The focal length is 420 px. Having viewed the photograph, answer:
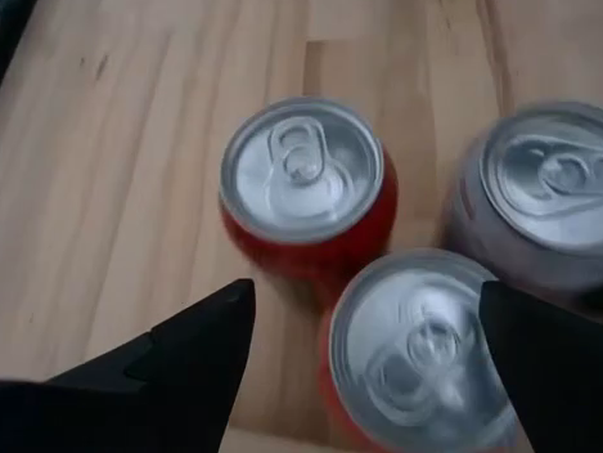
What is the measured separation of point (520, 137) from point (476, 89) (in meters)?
0.172

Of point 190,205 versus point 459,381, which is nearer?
point 459,381

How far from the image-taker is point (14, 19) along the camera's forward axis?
37.5 centimetres

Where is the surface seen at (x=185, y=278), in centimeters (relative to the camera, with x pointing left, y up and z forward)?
(7.1, -3.2, 26.4)

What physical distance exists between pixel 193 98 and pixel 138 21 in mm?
106

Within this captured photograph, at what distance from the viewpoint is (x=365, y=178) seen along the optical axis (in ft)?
0.447

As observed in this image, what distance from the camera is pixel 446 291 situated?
0.114m

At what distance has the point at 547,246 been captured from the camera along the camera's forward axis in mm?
121

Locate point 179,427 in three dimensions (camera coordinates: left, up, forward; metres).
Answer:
(0.019, -0.032, 0.067)

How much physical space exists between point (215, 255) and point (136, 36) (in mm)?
215

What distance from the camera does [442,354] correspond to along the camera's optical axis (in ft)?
0.351

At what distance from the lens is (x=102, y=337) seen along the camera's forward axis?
0.257m

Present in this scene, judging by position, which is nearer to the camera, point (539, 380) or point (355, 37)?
point (539, 380)

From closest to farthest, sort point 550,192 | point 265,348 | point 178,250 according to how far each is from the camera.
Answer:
point 550,192, point 265,348, point 178,250

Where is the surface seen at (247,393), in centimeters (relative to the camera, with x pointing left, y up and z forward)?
(2.9, -9.1, 23.0)

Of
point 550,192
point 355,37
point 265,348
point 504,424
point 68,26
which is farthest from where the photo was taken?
point 68,26

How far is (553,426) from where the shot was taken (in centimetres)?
7.5

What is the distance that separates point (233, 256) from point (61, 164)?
6.14 inches

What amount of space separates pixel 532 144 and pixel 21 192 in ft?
1.079

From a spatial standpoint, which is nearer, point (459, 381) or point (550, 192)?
point (459, 381)

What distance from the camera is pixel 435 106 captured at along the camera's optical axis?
0.933ft

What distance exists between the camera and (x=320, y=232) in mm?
131
